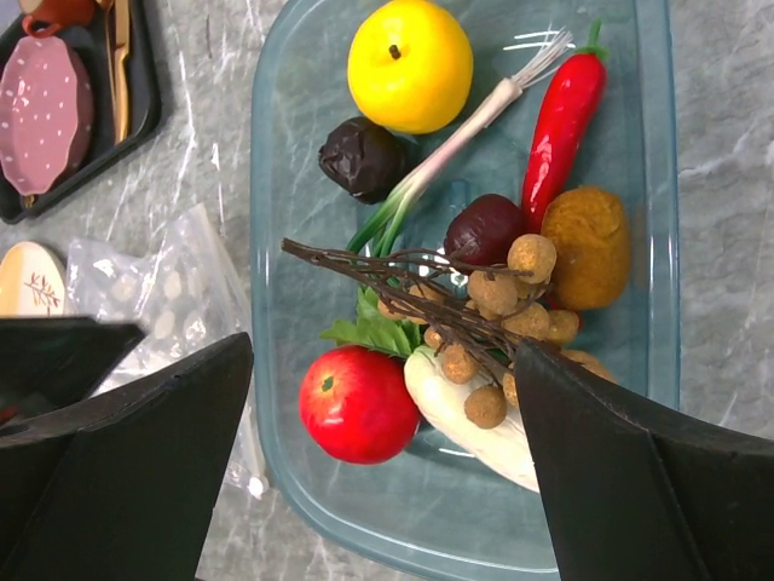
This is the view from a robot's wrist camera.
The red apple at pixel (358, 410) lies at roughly 29 centimeters from the camera.
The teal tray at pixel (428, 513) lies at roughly 35 centimeters from the camera.
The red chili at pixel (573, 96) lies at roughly 27 centimeters from the camera.
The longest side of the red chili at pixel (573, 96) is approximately 11 centimeters.
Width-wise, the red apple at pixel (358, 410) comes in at 7 centimeters.
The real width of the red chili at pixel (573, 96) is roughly 3 centimeters.
